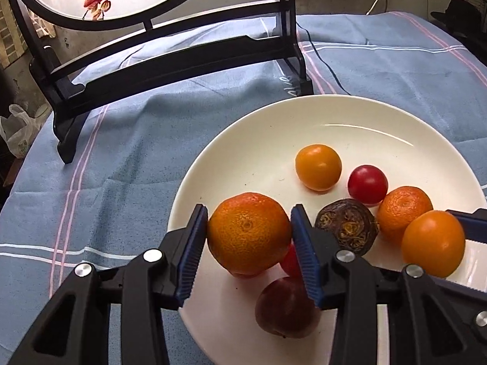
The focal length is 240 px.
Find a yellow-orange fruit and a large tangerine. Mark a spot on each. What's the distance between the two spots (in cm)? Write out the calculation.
Yellow-orange fruit: pixel (318, 167), depth ≈ 17.1 cm
Large tangerine: pixel (248, 232), depth ≈ 10.3 cm
Offset in the image plane ≈ 5.7 cm
Depth offset = 17.1 - 10.3 = 6.8 cm
Straight-line distance = √(offset in the image plane² + depth offset²) = √(5.7² + 6.8²) = 8.9 cm
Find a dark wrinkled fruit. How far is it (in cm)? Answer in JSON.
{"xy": [347, 225], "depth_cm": 14.1}
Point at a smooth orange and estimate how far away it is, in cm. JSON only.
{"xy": [432, 241], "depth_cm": 8.0}
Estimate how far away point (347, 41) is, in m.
0.376
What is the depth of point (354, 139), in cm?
21.4
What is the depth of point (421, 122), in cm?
18.5
